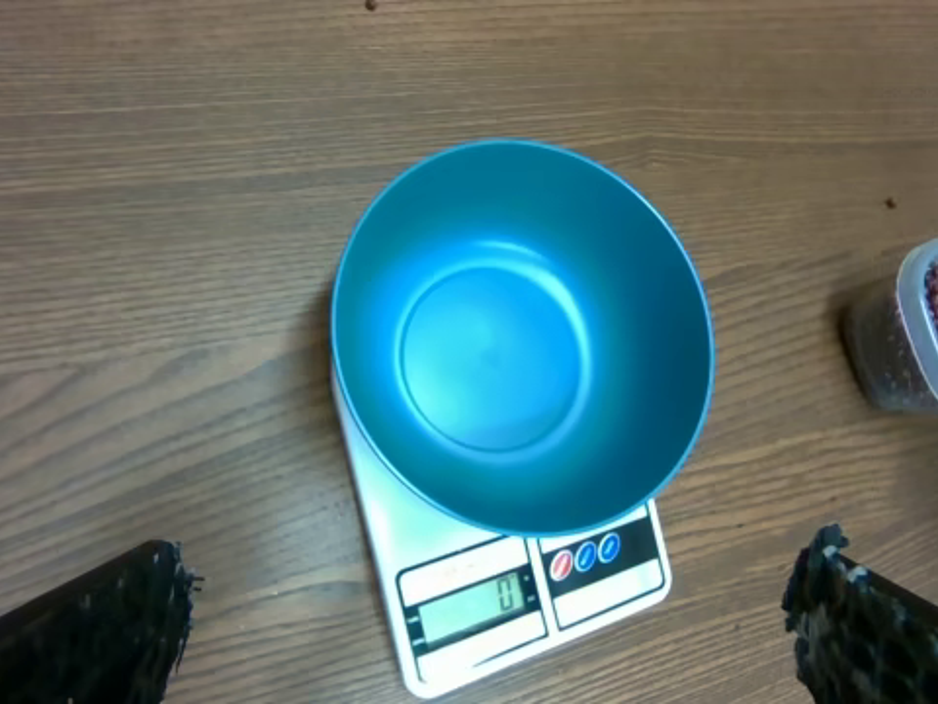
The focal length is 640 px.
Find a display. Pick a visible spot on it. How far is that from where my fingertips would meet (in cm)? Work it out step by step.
Where the fingertips would meet: pixel (492, 578), depth ≈ 9.5 cm
Display: pixel (471, 607), depth ≈ 30.7 cm
Ahead = object depth - fingertip depth = 30.7 - 9.5 = 21.2 cm
Right of the fingertips ≈ -1.2 cm
Down from the fingertips ≈ 8.9 cm
Total distance = √(ahead² + right² + down²) = √(21.2² + (-1.2)² + 8.9²) = 23.0 cm
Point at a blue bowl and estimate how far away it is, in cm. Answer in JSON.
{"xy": [524, 331], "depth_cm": 32.7}
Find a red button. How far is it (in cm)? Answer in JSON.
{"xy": [563, 560], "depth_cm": 32.6}
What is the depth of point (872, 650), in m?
0.078
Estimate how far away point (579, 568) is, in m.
0.329
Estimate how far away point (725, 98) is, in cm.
46.9
